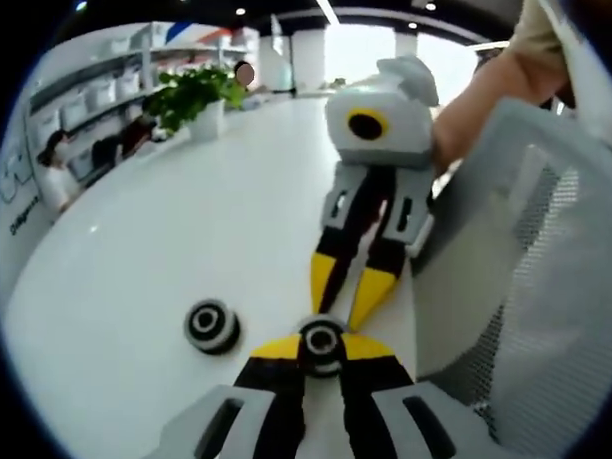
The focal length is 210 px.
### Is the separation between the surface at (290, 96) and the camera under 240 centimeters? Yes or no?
Yes

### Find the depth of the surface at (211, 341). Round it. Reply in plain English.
Its depth is about 12 centimeters.

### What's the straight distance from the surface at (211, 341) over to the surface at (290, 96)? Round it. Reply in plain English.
I get 207 centimeters.

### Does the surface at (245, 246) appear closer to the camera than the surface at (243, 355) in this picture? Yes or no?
No

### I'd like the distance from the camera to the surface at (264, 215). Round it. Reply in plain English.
Roughly 26 centimeters.

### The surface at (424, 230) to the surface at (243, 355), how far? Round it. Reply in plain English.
I'd say 15 centimeters.

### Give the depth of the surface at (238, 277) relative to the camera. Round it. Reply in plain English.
Maybe 19 centimeters.

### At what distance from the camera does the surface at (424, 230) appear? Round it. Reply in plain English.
Roughly 12 centimeters.

